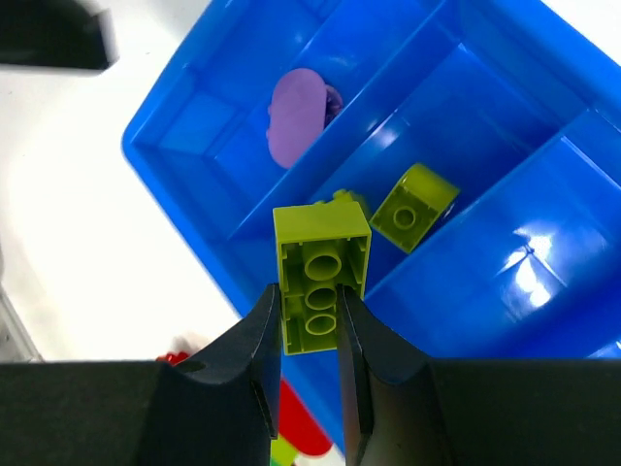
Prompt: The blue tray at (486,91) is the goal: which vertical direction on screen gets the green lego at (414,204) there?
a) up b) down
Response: a

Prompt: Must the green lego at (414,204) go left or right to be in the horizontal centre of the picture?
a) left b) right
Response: a

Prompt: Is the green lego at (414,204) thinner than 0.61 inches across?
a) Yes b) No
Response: b

